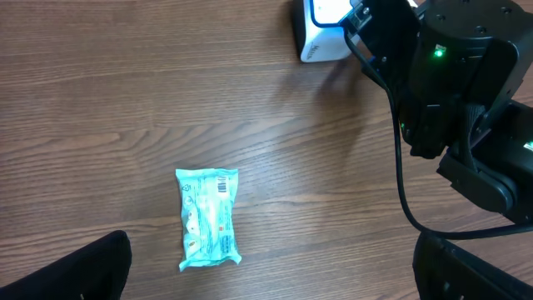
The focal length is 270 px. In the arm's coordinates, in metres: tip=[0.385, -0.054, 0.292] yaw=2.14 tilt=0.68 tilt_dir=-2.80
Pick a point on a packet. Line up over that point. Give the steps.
Packet: pixel (208, 184)
Where the gripper would land: (229, 217)
Offset right in the image ≈ -0.029 m
Offset up in the image ≈ 0.044 m
Image right, in the arm's axes = (cos(yaw), sin(yaw)) = (cos(2.14), sin(2.14)) = (-0.539, 0.842)
Image up, in the arm's axes = (-sin(yaw), cos(yaw)) = (-0.842, -0.539)
Move = offset right × image right + offset up × image up = -0.029 × (-0.539, 0.842) + 0.044 × (-0.842, -0.539) = (-0.021, -0.048) m
Goal = tip + move = (0.385, -0.054) + (-0.021, -0.048) = (0.364, -0.102) m
Distance to move = √((-0.021)² + (-0.048)²) = 0.052 m
Already lined up (within 0.02 m)? 0.052 ≥ 0.02, so no
